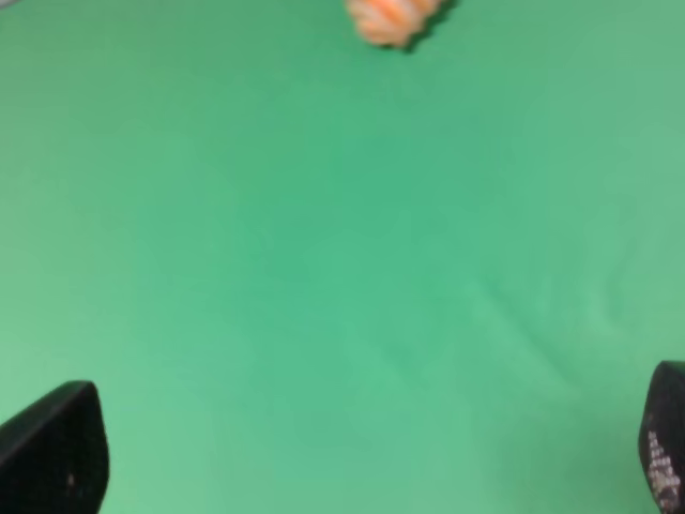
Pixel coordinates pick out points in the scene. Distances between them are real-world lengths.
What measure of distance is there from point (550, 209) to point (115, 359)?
32.0 centimetres

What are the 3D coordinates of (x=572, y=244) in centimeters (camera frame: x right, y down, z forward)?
(16.1, -0.6, 45.6)

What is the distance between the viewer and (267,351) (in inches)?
17.58

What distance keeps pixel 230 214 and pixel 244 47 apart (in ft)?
0.434

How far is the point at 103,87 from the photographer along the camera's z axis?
495 millimetres

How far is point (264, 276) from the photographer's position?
0.458 meters

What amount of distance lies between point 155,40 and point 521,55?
0.911 ft

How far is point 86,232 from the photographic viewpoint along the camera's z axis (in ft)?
1.542

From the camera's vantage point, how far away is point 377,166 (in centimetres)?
47.4

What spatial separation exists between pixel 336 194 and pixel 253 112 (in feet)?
0.294

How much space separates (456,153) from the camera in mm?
474

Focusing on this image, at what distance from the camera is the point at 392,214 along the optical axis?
0.465 m

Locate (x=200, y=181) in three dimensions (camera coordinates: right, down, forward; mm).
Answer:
(-102, -53, 476)

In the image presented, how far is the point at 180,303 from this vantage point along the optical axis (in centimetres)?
45.6

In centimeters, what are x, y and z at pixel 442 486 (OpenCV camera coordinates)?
(6.5, 15.0, 42.3)

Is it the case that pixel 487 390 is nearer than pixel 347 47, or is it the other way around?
pixel 487 390

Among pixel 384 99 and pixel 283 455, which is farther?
pixel 384 99

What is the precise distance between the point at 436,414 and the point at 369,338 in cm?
6.6

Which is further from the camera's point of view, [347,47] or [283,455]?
[347,47]

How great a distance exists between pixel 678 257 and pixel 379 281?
0.671 feet

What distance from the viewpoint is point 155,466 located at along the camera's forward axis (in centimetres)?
43.2
